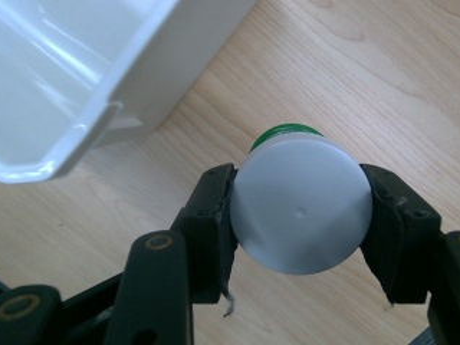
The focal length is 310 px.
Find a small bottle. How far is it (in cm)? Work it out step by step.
Position in the image: (302, 201)
Opposite edges: (239, 169), (362, 238)
Apparent size = √((362 − 239)² + (238 − 169)²) = 141 px
True size ≈ 4.0 cm
Depth = focal length × true size / apparent size = 310 × 4.0 / 141 = 8.8 cm
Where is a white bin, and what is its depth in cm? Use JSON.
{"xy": [86, 66], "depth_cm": 23.2}
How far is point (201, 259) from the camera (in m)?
0.074
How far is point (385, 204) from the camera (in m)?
0.079
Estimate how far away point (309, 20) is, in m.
0.227
